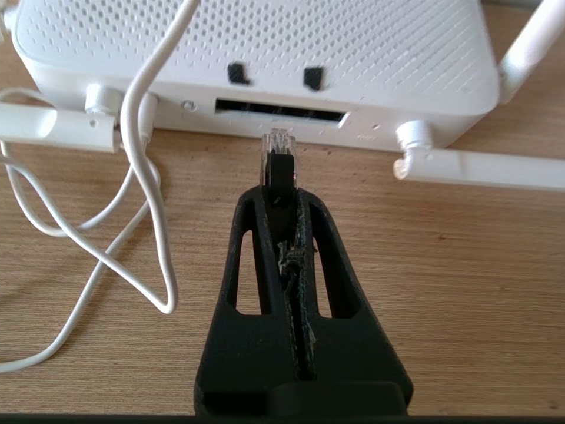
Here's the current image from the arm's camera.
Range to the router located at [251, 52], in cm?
The camera sees the router located at [251, 52] at a depth of 16.3 centimetres.
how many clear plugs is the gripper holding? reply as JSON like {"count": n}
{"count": 1}
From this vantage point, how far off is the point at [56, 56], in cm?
The distance from the camera to the point at [56, 56] is 14.4 centimetres.
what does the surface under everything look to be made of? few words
Wood or wood-look laminate
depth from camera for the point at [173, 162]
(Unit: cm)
Seen from the camera, the point at [173, 162] lies at a depth of 17.8 centimetres.
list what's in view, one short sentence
A white router with antennas, a white cable, a clear plug held in a black gripper, and a brown wood-grain surface.
